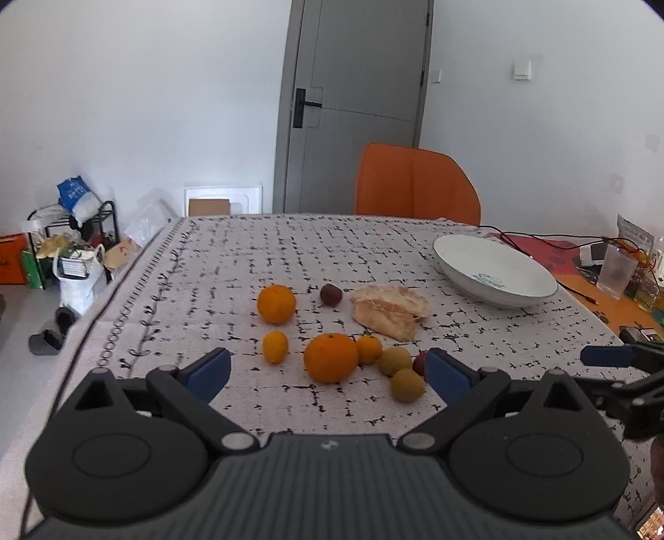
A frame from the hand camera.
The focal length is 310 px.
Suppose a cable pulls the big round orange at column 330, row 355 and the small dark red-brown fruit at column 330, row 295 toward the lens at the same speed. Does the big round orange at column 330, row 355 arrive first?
Yes
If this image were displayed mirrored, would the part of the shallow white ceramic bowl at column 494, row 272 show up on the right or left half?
Left
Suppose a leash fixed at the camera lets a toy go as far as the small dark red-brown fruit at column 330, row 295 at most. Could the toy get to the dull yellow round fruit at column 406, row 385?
Yes
